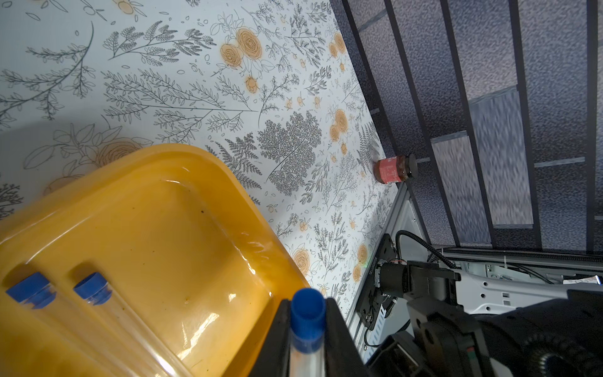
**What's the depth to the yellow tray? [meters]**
0.197 metres.

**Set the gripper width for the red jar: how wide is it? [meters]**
0.053 metres.

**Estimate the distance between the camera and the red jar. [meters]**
0.477 metres.

